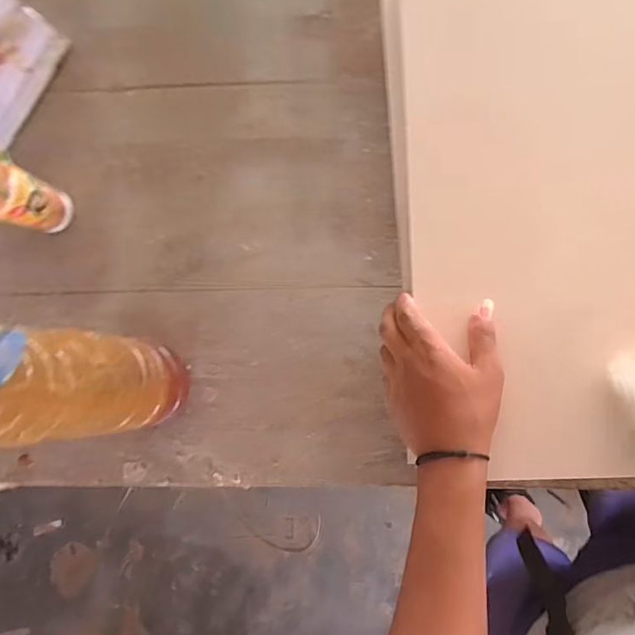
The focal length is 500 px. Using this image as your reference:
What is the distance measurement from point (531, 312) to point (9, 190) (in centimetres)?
45.5

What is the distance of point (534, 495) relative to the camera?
1.174m

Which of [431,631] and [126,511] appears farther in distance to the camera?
[126,511]

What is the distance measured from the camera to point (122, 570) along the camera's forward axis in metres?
1.460

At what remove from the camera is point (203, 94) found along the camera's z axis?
0.565m

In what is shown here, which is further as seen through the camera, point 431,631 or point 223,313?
point 223,313

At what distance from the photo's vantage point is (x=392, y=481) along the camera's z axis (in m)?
0.477

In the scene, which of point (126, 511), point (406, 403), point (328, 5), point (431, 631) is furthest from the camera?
point (126, 511)

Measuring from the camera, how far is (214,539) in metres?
1.392

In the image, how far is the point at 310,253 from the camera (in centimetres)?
53.3

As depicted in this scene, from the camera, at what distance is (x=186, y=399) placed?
1.743ft

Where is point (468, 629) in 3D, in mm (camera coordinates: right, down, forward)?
(102, 211, 303)

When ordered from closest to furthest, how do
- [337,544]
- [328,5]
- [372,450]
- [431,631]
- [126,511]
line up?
[431,631] < [372,450] < [328,5] < [337,544] < [126,511]

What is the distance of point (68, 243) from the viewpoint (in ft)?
1.922

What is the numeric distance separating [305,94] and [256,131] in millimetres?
61

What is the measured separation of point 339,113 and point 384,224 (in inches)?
4.72

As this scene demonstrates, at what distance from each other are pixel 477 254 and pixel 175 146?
32.7 centimetres

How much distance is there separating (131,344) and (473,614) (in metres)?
0.352

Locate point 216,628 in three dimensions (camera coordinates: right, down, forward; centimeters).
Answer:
(-27.2, 86.5, 135.3)

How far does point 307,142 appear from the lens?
1.794 feet

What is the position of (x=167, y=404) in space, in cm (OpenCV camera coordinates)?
(-13.5, 8.6, 49.8)

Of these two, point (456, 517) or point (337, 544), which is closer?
point (456, 517)

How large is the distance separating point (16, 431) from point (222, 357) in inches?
8.42
